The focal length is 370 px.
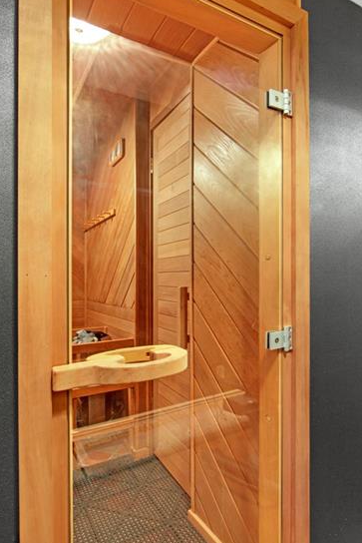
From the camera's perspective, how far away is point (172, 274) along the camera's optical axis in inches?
48.0

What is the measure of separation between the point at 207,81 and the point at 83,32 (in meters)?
0.46

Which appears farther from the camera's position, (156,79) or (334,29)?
(334,29)

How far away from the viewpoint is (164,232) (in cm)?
120

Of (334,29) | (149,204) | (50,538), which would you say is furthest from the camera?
(334,29)

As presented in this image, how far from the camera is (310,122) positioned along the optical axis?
1347mm

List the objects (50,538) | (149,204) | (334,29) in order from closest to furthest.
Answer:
(50,538), (149,204), (334,29)

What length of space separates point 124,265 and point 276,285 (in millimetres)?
529

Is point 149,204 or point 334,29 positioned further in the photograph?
point 334,29

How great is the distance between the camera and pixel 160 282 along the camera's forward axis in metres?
1.19

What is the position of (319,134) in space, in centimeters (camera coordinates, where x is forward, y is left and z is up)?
(137, -51, 50)

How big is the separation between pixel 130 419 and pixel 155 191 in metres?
0.70

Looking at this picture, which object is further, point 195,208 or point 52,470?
point 195,208

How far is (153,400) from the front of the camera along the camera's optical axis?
1.12m

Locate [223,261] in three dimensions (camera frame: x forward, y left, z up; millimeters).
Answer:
(1340, -154, 38)

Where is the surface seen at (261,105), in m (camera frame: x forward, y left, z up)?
(1.29, -0.28, 0.57)

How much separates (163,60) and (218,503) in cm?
155

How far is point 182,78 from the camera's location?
1.25 metres

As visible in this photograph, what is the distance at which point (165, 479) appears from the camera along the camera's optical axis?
119 cm

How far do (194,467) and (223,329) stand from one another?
0.49 m

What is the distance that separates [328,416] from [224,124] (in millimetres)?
1146

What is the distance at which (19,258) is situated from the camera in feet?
2.64

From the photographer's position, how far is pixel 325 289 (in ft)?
4.56
